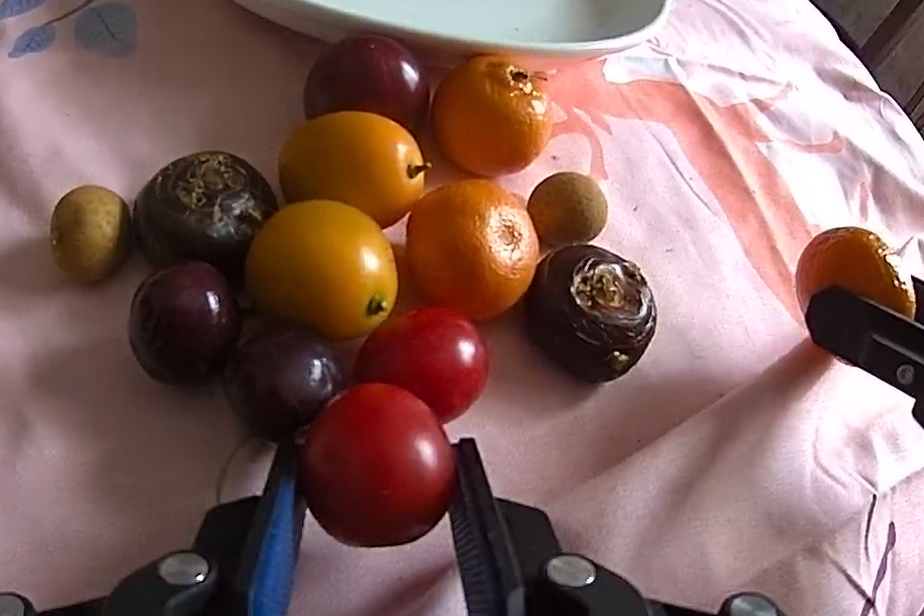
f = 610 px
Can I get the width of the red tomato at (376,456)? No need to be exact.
About 3cm across.
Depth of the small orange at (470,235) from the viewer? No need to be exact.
It's roughly 15cm from the lens.
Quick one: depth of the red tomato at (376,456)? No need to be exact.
Approximately 10cm.
